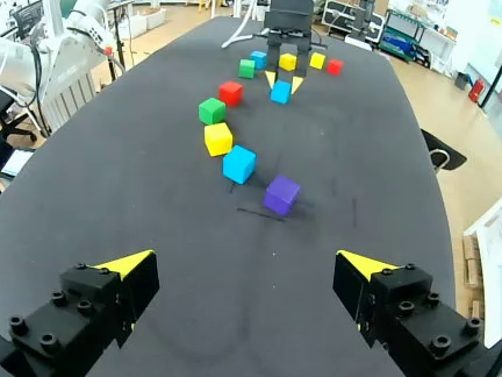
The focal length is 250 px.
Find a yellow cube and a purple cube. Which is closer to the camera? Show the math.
Yellow cube: at (217, 136), depth ≈ 31.8 cm
Purple cube: at (282, 191), depth ≈ 27.0 cm
Compare the depths: 27.0 < 31.8
Closer to the camera: purple cube
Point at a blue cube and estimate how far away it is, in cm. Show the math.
Location: (238, 165)
Opposite edges: (231, 180), (246, 149)
Apparent size = √((246 - 231)² + (180 - 149)²) = 34 px
Physical size ≈ 4.2 cm
Distance = focal length · physical size / apparent size = 250 · 4.2 / 34 = 30.9 cm
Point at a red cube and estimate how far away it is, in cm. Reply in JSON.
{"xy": [230, 90], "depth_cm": 40.2}
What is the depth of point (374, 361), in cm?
17.0
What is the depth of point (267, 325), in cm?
19.9
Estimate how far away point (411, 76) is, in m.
2.596
